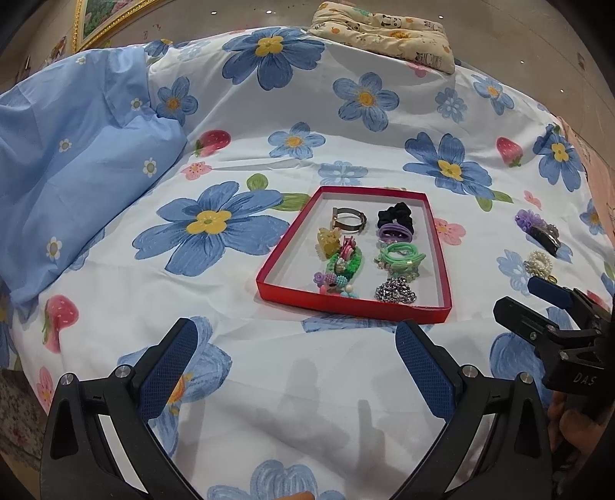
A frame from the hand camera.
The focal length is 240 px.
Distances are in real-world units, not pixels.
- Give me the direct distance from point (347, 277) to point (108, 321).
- Approximately 306 mm.
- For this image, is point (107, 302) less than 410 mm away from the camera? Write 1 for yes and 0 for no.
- 1
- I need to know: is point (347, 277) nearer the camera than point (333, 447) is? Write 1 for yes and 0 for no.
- 0
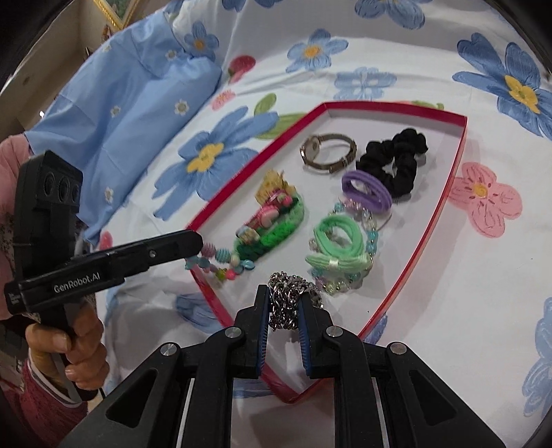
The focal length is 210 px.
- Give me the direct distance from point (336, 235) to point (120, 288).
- Approximately 233 mm.
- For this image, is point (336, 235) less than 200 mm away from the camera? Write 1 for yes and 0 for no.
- 1
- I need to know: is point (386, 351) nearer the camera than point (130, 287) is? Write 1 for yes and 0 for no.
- 1
